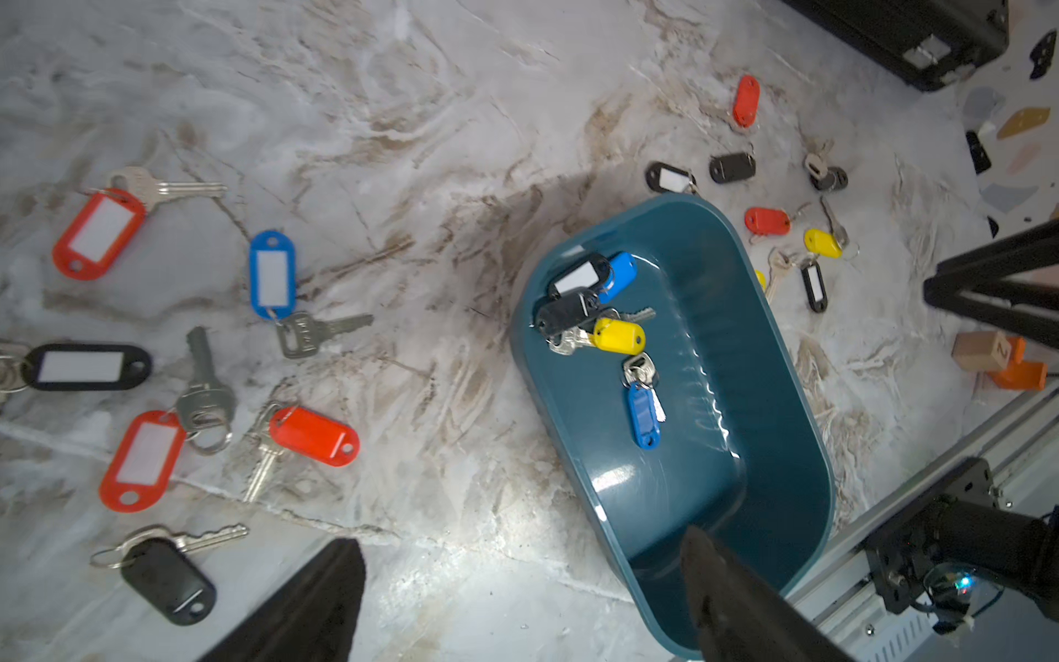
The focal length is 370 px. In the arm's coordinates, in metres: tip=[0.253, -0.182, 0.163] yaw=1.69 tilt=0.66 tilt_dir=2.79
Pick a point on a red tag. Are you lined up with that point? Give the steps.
Red tag: at (134, 484)
Going straight down, the gripper lands at: (445, 454)
Error right in the picture ≈ -0.145 m
Error up in the picture ≈ -0.001 m
Picture right, in the arm's axes = (cos(yaw), sin(yaw)) = (cos(1.69), sin(1.69)) = (-0.119, 0.993)
Picture up, in the arm's axes = (-sin(yaw), cos(yaw)) = (-0.993, -0.119)
Move = error right * picture right + error up * picture up = -0.145 * (-0.119, 0.993) + (-0.001) * (-0.993, -0.119) = (0.018, -0.144) m
Target = tip + move = (0.253, -0.182) + (0.018, -0.144) = (0.271, -0.326) m
Distance to move = sqrt(0.018^2 + (-0.144)^2) = 0.145 m
Lined up (within 0.02 m)? 0.145 >= 0.02, so no
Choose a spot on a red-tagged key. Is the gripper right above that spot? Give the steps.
Red-tagged key: at (306, 433)
Going straight down, the gripper lands at: (445, 454)
Error right in the picture ≈ -0.078 m
Error up in the picture ≈ 0.016 m
Picture right, in the arm's axes = (cos(yaw), sin(yaw)) = (cos(1.69), sin(1.69)) = (-0.119, 0.993)
Picture up, in the arm's axes = (-sin(yaw), cos(yaw)) = (-0.993, -0.119)
Move = error right * picture right + error up * picture up = -0.078 * (-0.119, 0.993) + 0.016 * (-0.993, -0.119) = (-0.007, -0.079) m
Target = tip + move = (0.253, -0.182) + (-0.007, -0.079) = (0.246, -0.261) m
Distance to move = sqrt((-0.007)^2 + (-0.079)^2) = 0.079 m
Lined up (within 0.02 m)? 0.079 >= 0.02, so no
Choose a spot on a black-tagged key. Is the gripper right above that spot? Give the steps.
Black-tagged key: at (160, 571)
Going straight down, the gripper lands at: (445, 454)
Error right in the picture ≈ -0.141 m
Error up in the picture ≈ -0.046 m
Picture right, in the arm's axes = (cos(yaw), sin(yaw)) = (cos(1.69), sin(1.69)) = (-0.119, 0.993)
Picture up, in the arm's axes = (-sin(yaw), cos(yaw)) = (-0.993, -0.119)
Move = error right * picture right + error up * picture up = -0.141 * (-0.119, 0.993) + (-0.046) * (-0.993, -0.119) = (0.062, -0.135) m
Target = tip + move = (0.253, -0.182) + (0.062, -0.135) = (0.315, -0.317) m
Distance to move = sqrt(0.062^2 + (-0.135)^2) = 0.149 m
Lined up (within 0.02 m)? 0.149 >= 0.02, so no
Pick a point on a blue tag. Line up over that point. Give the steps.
Blue tag: at (273, 288)
Going straight down, the gripper lands at: (445, 454)
Error right in the picture ≈ -0.099 m
Error up in the picture ≈ 0.093 m
Picture right, in the arm's axes = (cos(yaw), sin(yaw)) = (cos(1.69), sin(1.69)) = (-0.119, 0.993)
Picture up, in the arm's axes = (-sin(yaw), cos(yaw)) = (-0.993, -0.119)
Move = error right * picture right + error up * picture up = -0.099 * (-0.119, 0.993) + 0.093 * (-0.993, -0.119) = (-0.081, -0.109) m
Target = tip + move = (0.253, -0.182) + (-0.081, -0.109) = (0.172, -0.291) m
Distance to move = sqrt((-0.081)^2 + (-0.109)^2) = 0.136 m
Already lined up (within 0.02 m)? 0.136 >= 0.02, so no
